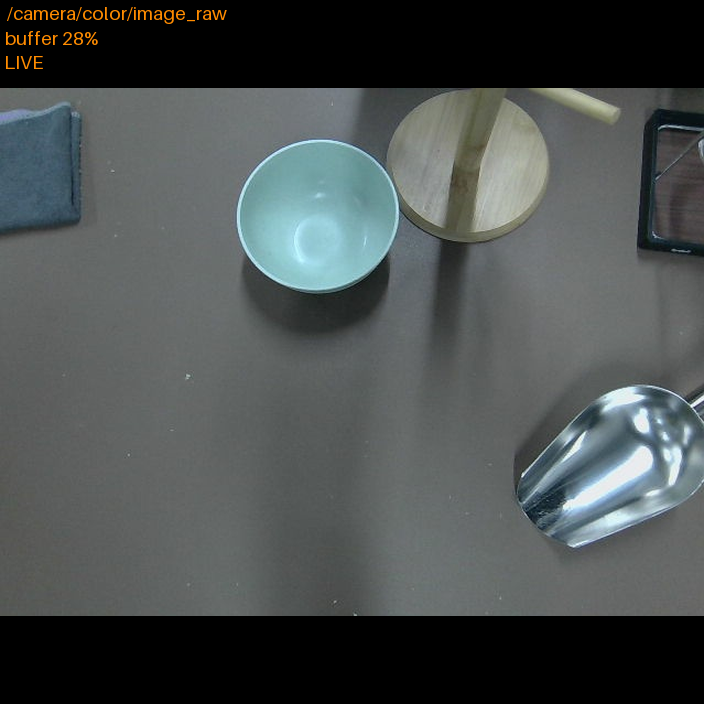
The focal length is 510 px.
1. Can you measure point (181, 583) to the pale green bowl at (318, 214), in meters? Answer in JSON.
{"value_m": 0.341}
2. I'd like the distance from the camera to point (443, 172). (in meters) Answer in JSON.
{"value_m": 0.469}
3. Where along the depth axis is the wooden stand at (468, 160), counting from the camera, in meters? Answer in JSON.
{"value_m": 0.445}
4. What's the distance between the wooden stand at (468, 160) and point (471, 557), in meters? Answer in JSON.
{"value_m": 0.337}
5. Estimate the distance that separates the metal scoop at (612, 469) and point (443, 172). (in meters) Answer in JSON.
{"value_m": 0.294}
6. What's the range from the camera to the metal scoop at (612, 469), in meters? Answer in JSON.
{"value_m": 0.408}
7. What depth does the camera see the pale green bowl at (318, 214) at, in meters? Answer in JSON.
{"value_m": 0.468}
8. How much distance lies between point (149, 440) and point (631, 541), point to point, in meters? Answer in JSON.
{"value_m": 0.413}
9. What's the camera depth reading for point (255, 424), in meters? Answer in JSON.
{"value_m": 0.446}
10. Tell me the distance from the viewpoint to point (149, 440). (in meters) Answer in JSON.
{"value_m": 0.448}
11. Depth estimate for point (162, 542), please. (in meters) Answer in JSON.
{"value_m": 0.431}
